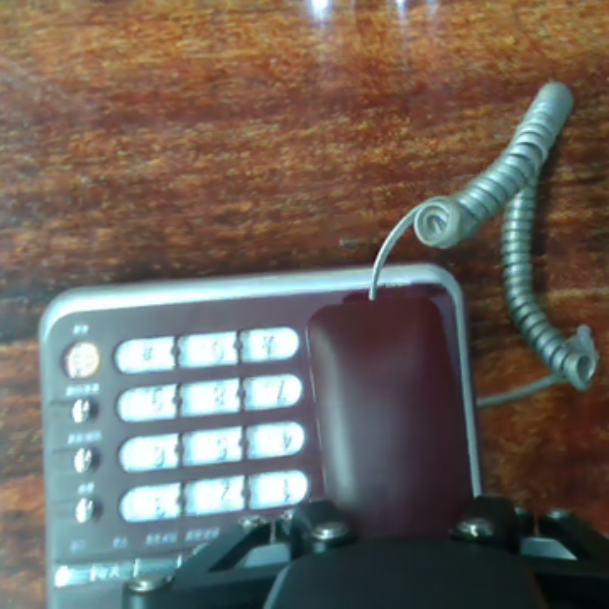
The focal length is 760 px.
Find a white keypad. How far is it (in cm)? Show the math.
Position in the image: (144, 354)
Endpoints: (115, 357), (172, 353)
Size in the image = sqrt((172 - 115)**2 + (357 - 353)**2) = 57 px
True size ~ 2.1 cm
Depth = focal length * true size / size in the image = 760 * 2.1 / 57 = 28.0 cm
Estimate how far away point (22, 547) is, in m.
0.325
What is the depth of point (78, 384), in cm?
29.0
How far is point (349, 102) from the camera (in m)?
0.325
